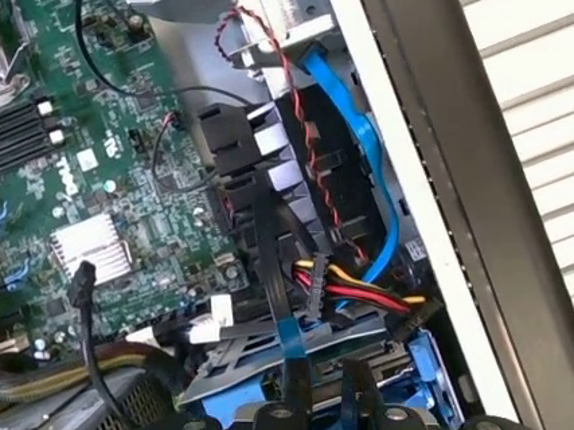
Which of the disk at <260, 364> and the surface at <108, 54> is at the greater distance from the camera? the surface at <108, 54>
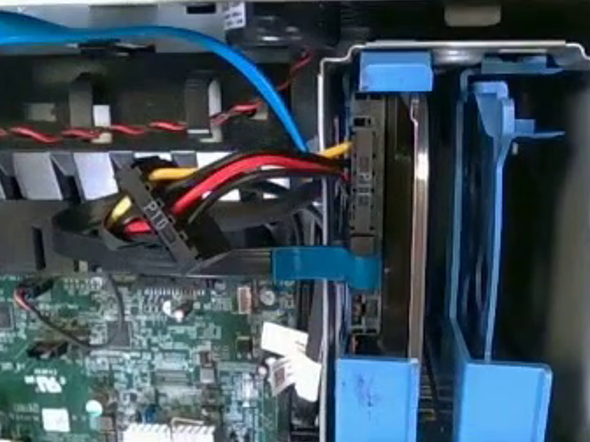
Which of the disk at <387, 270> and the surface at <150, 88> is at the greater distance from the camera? the surface at <150, 88>
